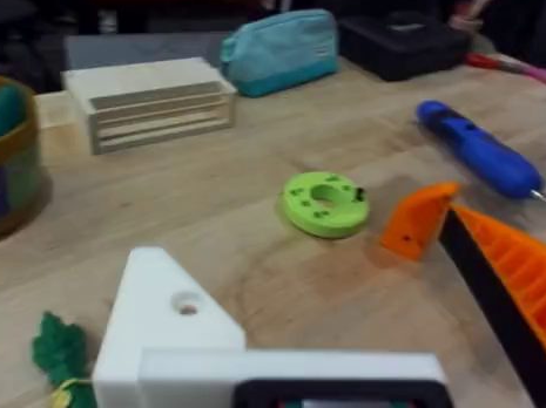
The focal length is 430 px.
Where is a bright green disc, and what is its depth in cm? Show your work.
Position in the image: (324, 202)
Endpoints: (282, 205), (368, 205)
Size in pixels = 368 - 282 = 86 px
Real size: about 8.8 cm
Distance = focal length * real size / size in pixels = 430 * 8.8 / 86 = 44.0 cm
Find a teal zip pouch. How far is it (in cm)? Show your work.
Position in the image: (280, 49)
Endpoints: (270, 18), (289, 86)
Size in pixels = sqrt((289 - 270)^2 + (86 - 18)^2) = 71 px
Real size: about 10.2 cm
Distance = focal length * real size / size in pixels = 430 * 10.2 / 71 = 61.8 cm
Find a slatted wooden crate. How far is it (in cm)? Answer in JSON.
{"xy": [145, 103], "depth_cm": 50.9}
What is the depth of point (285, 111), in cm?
61.8
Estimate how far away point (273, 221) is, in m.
0.433
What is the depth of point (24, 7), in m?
1.971
